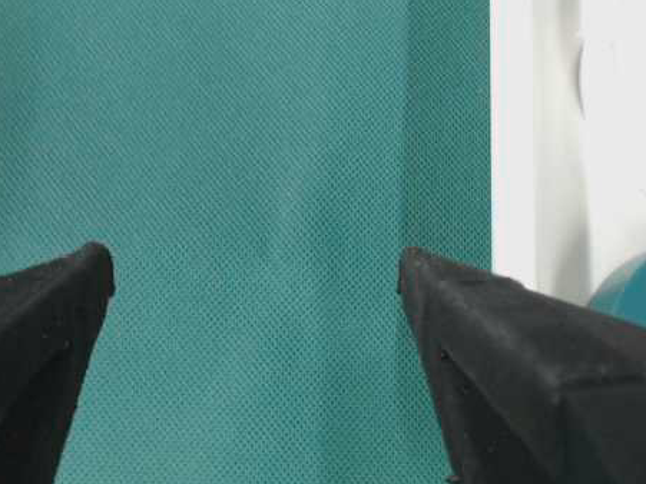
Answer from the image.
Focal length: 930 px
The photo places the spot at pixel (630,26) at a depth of 26 cm.
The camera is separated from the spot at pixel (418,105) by 27 cm.
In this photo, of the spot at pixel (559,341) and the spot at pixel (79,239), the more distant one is the spot at pixel (79,239).
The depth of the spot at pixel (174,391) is 24 cm.
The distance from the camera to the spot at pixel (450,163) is 26 cm.
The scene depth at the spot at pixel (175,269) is 25 cm.
